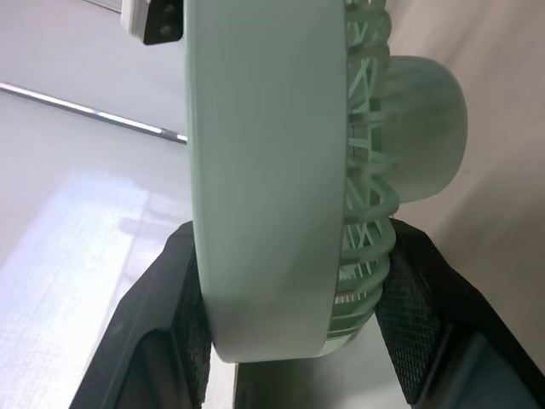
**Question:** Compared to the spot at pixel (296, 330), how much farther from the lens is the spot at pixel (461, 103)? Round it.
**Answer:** Close to 4 cm.

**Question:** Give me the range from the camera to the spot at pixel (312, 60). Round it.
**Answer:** Its depth is about 6 cm.

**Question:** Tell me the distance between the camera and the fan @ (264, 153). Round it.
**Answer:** Estimated at 6 cm.

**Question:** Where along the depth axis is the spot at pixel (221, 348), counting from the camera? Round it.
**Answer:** The spot at pixel (221, 348) sits about 7 cm away.

